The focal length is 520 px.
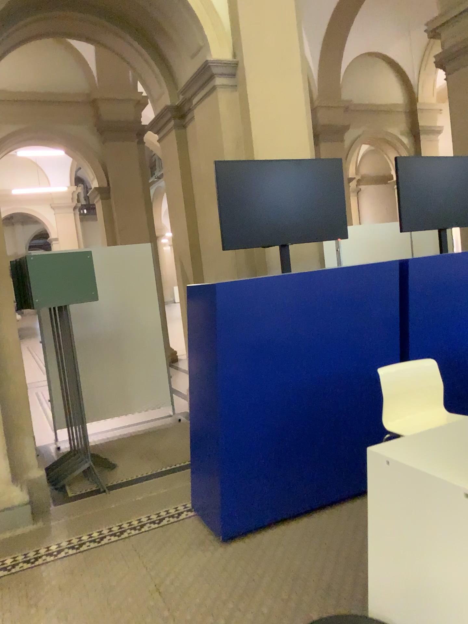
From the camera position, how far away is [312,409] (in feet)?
10.3

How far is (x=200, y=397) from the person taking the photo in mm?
3035

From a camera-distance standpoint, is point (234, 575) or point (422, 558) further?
point (234, 575)

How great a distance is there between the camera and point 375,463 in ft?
5.47

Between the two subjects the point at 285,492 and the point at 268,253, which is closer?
the point at 285,492

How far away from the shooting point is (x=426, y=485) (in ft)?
4.82

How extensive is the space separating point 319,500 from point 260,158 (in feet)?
8.82

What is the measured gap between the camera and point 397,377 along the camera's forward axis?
242cm

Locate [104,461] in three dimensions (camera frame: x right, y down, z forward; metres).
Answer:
(-1.09, 1.27, 4.36)

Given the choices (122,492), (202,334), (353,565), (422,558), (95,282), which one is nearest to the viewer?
(422,558)

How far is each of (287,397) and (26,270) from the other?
231 cm

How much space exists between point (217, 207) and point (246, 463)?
60.8 inches

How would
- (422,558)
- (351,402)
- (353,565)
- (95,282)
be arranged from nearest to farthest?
(422,558) → (353,565) → (351,402) → (95,282)

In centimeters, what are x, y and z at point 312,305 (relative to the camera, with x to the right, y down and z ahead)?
(46, -3, 312)

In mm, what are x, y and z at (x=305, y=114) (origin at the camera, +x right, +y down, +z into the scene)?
(598, -1677, 4445)

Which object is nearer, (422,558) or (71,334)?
(422,558)

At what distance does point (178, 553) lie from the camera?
2873mm

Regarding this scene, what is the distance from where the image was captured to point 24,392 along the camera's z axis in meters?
3.70

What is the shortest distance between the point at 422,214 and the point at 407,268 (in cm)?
62

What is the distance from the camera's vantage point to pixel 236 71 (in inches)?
164

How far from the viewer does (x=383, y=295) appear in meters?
3.35

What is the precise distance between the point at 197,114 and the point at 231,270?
1389mm

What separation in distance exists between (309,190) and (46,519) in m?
2.81
